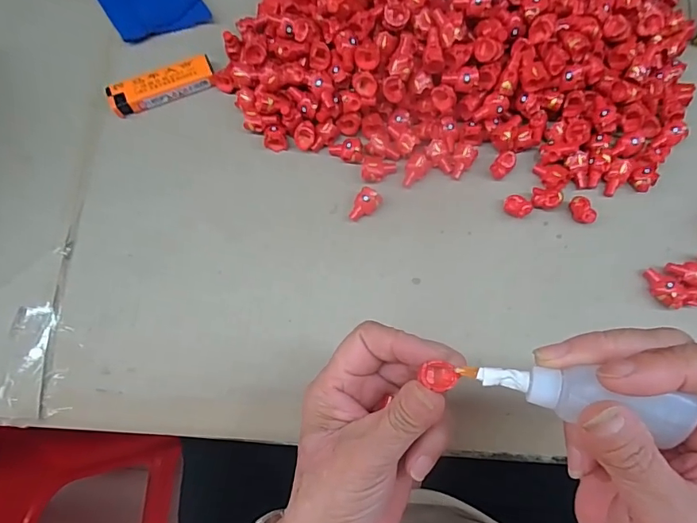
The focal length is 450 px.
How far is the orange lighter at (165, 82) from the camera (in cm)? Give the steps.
Endpoints: (108, 103), (212, 68)
Actual size ≈ 8.5 cm
Size in the image = √((212 - 108)² + (103 - 68)²) = 110 px
Distance from the camera = focal length · actual size / size in the image = 450 · 8.5 / 110 = 34.8 cm
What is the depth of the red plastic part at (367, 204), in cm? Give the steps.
Endpoints: (373, 189), (351, 221)
Actual size ≈ 2.8 cm
Size in the image = √((373 - 351)² + (221 - 189)²) = 39 px
Distance from the camera = focal length · actual size / size in the image = 450 · 2.8 / 39 = 32.3 cm
